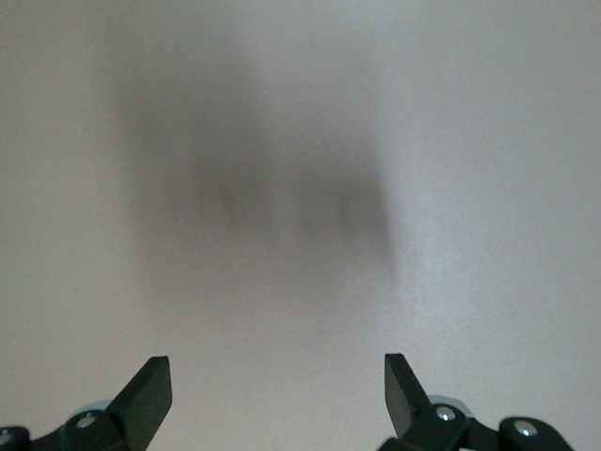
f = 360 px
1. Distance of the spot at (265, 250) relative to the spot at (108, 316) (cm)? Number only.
17.9
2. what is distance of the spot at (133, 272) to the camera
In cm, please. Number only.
35.4
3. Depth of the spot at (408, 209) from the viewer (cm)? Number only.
30.1
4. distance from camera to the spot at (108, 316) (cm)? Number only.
36.2
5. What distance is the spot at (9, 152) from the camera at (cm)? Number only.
38.0
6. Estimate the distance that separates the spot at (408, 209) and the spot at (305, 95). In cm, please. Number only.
13.1
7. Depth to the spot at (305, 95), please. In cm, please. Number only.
31.5
